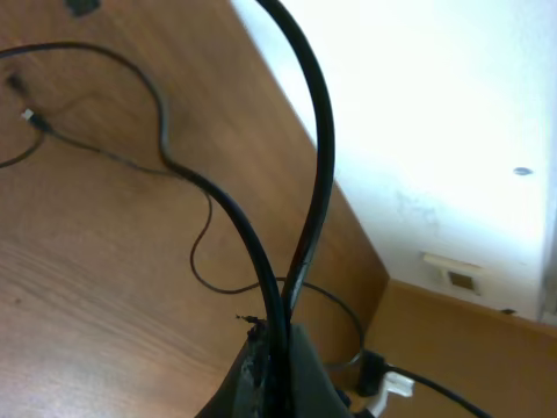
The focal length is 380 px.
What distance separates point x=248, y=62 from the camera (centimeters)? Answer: 53.0 cm
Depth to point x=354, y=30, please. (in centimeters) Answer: 43.6 cm
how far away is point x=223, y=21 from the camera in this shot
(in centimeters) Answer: 48.3 cm
